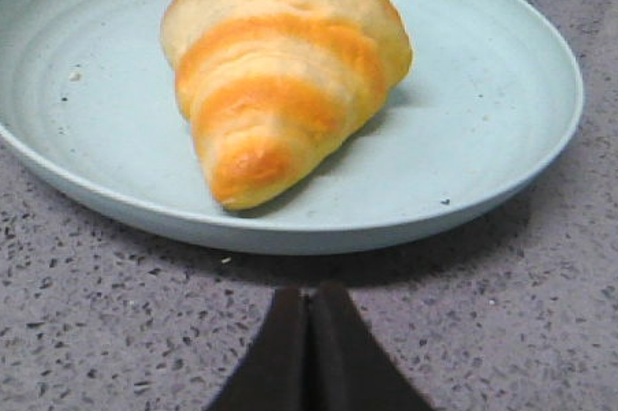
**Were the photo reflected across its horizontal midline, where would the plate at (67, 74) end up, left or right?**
left

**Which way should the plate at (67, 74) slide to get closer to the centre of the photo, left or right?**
right

